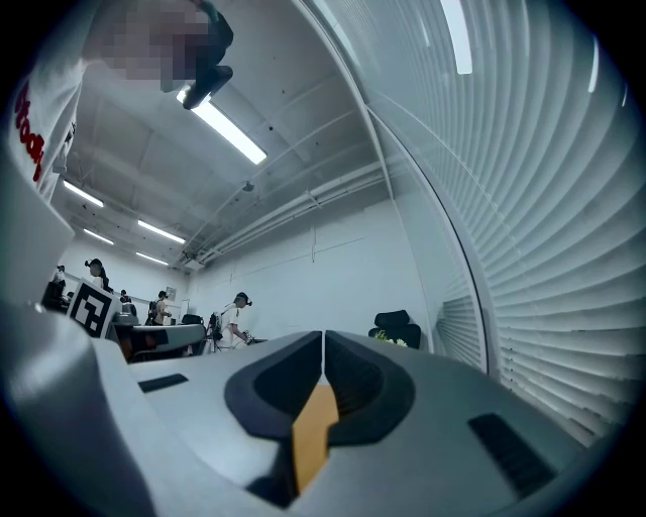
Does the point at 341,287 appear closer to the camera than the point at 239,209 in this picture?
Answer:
yes
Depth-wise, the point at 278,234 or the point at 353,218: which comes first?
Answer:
the point at 353,218
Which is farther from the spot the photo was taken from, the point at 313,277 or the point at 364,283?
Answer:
the point at 313,277
